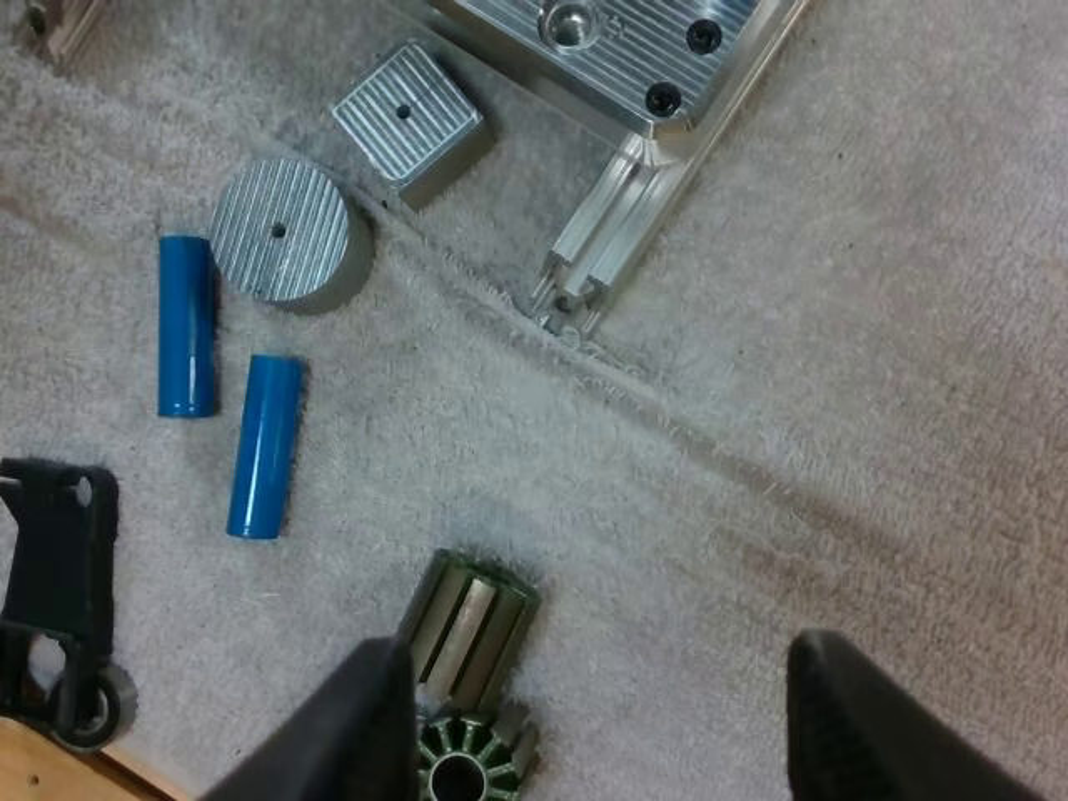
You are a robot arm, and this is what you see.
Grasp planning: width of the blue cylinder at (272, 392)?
0.018 m

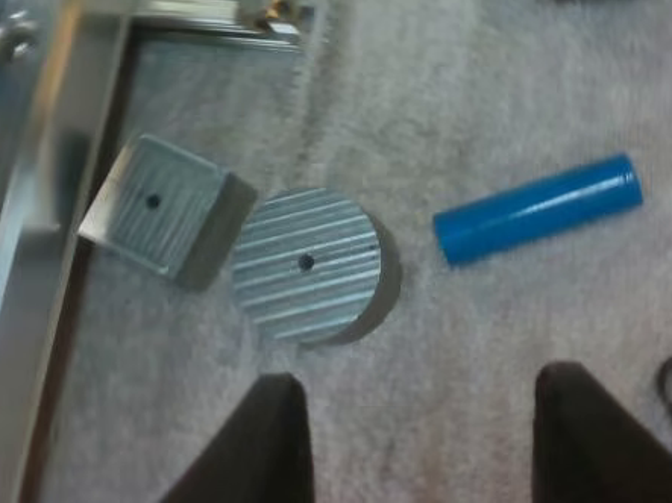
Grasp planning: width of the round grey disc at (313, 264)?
0.050 m

